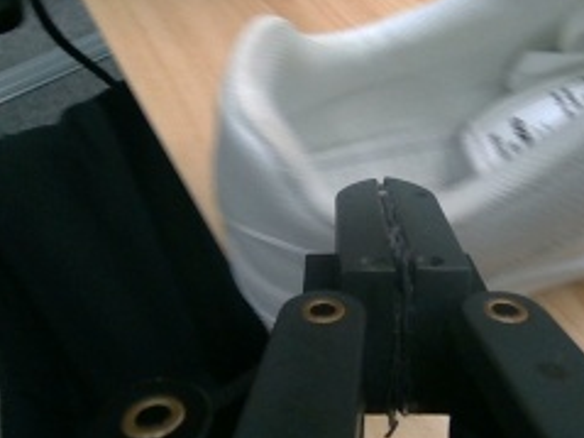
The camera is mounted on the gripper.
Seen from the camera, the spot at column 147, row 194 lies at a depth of 12.4 inches.
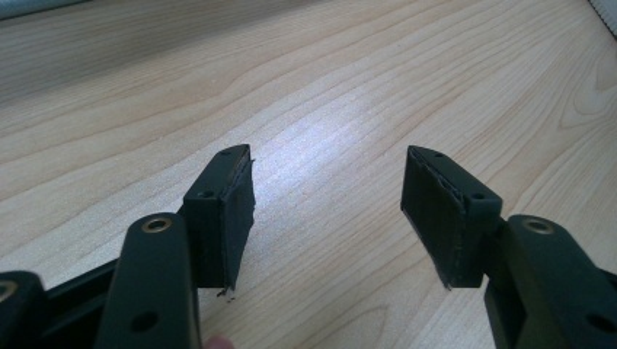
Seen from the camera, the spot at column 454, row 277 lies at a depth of 3.2 inches.
